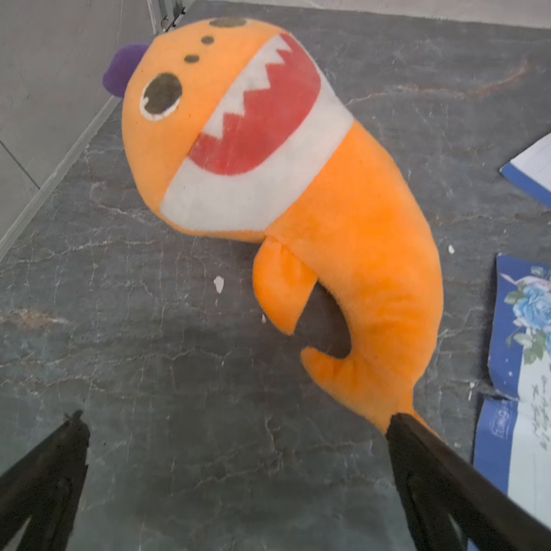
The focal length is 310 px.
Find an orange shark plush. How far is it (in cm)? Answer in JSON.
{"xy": [255, 161], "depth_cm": 13.7}
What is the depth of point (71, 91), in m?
0.304
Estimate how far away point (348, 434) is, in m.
0.145
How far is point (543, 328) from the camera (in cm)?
15.8
